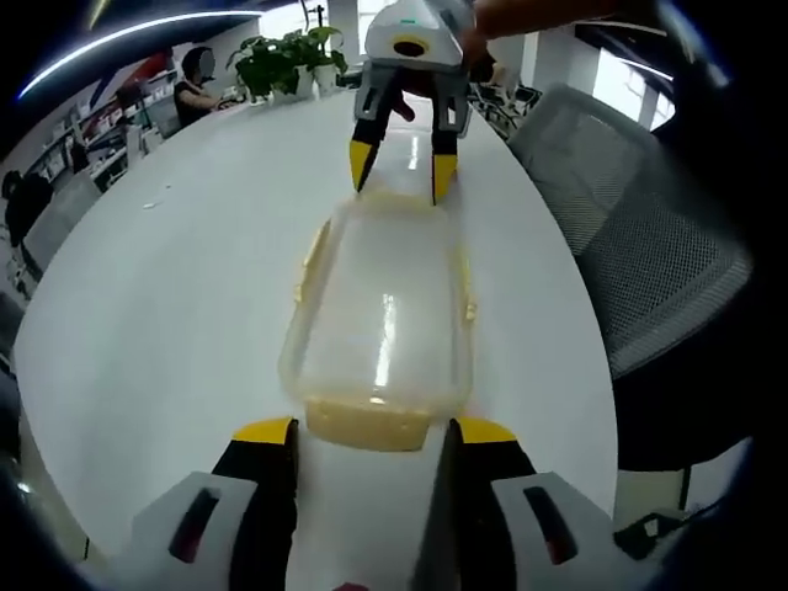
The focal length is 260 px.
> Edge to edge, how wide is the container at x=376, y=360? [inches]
4.6 inches.
